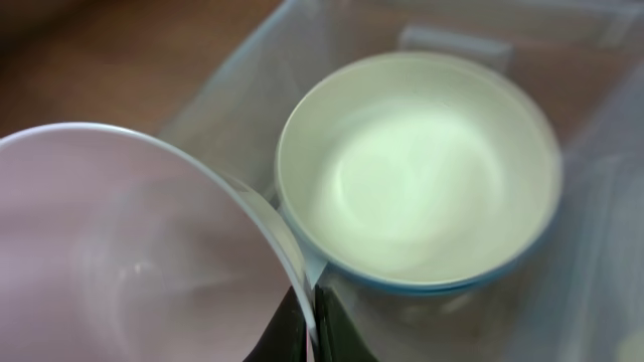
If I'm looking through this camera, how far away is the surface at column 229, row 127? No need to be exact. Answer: Close to 393 millimeters.
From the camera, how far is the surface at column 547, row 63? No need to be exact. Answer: 259 millimeters, roughly.
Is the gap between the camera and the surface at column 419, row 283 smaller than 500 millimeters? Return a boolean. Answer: True
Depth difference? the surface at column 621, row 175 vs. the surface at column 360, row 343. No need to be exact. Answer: 225 millimeters farther.
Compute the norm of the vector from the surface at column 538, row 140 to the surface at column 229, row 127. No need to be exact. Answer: About 312 millimeters, straight-line.
